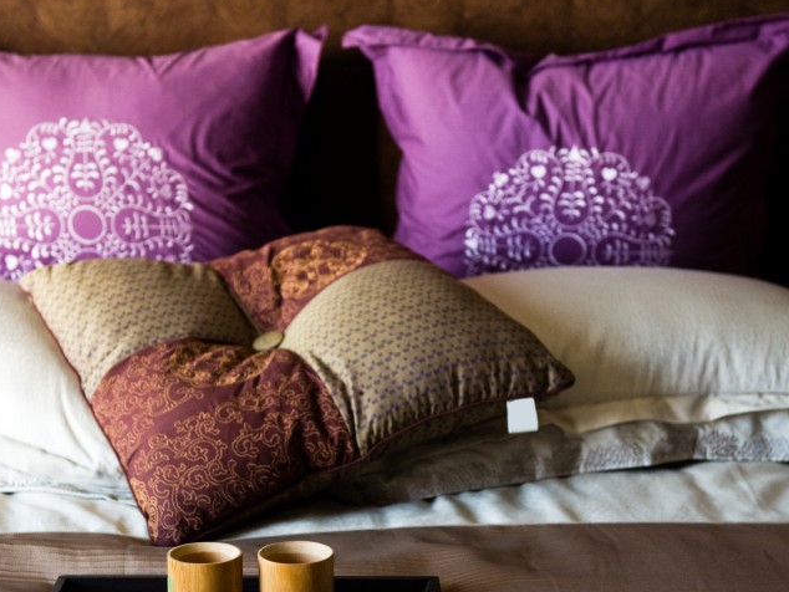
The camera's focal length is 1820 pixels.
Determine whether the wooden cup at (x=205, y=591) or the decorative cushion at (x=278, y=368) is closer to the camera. The wooden cup.
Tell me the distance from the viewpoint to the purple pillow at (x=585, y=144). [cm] Roughly 211.7 cm.
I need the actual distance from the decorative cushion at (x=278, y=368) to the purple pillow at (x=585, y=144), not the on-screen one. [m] Roughly 0.605 m.
